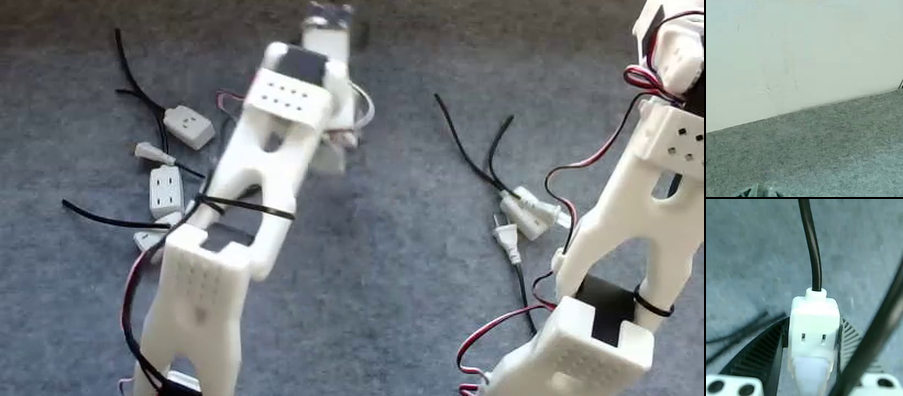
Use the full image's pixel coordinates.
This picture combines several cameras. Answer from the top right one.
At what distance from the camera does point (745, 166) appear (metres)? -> 0.398 metres
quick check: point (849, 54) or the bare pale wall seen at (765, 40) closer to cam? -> The bare pale wall seen at (765, 40)
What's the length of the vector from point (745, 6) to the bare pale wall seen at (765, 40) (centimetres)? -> 4.7 centimetres
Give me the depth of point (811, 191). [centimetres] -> 38.0 centimetres
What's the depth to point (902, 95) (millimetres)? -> 498 millimetres
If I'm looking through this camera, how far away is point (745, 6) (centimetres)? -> 33.2 centimetres
